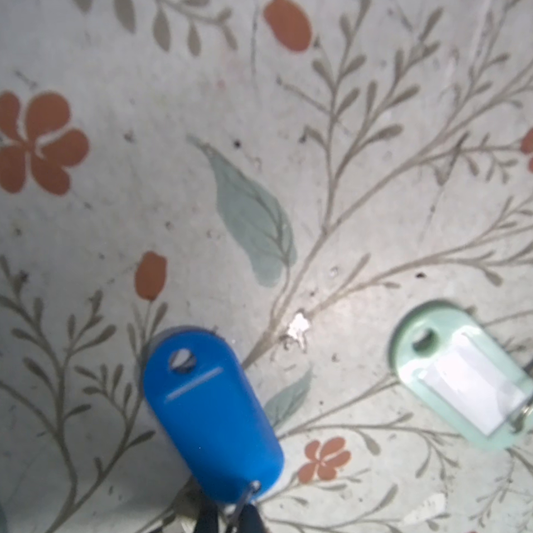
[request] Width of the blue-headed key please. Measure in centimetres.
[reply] Around 2.2 cm, I'd say.
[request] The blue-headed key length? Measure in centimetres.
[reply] Estimated 4.1 cm.
